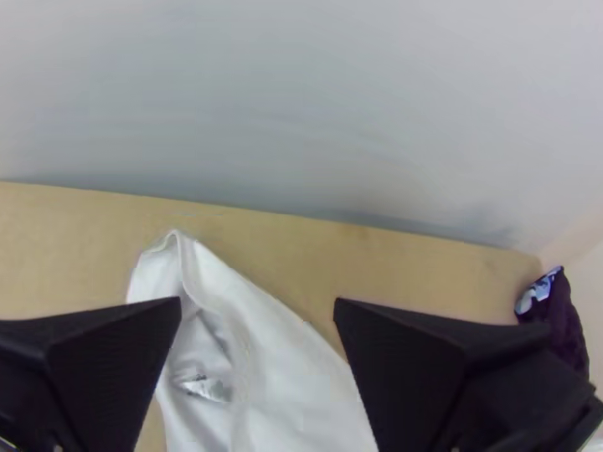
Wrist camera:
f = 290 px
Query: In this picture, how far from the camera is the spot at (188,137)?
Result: approx. 28.2 centimeters
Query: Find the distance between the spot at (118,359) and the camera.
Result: approx. 5.8 centimeters
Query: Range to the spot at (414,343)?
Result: approx. 6.5 centimeters
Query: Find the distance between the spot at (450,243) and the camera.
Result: approx. 45.3 centimeters
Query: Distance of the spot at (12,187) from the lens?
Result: approx. 24.0 centimeters
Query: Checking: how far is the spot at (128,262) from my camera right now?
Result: approx. 26.3 centimeters
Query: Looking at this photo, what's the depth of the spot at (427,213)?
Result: approx. 47.0 centimeters
